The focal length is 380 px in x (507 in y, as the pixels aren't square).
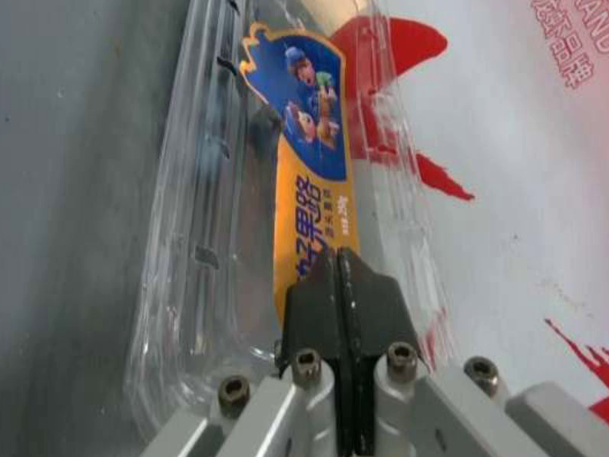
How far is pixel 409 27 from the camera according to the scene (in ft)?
0.763

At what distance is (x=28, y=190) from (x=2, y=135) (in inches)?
0.51

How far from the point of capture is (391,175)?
0.229m

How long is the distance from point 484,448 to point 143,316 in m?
0.106

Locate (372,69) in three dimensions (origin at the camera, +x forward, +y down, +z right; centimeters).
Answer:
(24.4, -7.7, 4.5)

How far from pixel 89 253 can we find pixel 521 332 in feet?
0.613

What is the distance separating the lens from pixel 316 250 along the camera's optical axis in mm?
144

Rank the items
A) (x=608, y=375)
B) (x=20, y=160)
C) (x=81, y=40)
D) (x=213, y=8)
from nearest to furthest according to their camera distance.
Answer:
(x=20, y=160)
(x=81, y=40)
(x=608, y=375)
(x=213, y=8)

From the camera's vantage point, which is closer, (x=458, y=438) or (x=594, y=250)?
(x=458, y=438)

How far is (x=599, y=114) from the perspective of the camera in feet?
0.547

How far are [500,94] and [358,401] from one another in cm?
15.3

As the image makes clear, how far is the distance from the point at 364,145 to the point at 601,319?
5.58 inches

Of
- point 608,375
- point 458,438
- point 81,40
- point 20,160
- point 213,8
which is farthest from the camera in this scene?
point 213,8

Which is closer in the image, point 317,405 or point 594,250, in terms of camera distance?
point 317,405

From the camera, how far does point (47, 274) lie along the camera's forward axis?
0.331 ft

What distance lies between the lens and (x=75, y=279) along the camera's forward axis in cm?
10.6

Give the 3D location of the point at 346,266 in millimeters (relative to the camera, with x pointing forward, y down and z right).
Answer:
(133, 10, 15)

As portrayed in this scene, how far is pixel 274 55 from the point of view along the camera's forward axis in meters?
0.173

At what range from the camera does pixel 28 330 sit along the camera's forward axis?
0.093m

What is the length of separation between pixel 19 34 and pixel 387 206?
184mm

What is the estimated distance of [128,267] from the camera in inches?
4.76

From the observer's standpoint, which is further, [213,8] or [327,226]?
[213,8]

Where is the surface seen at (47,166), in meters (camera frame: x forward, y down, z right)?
(0.110, -0.014, -0.076)
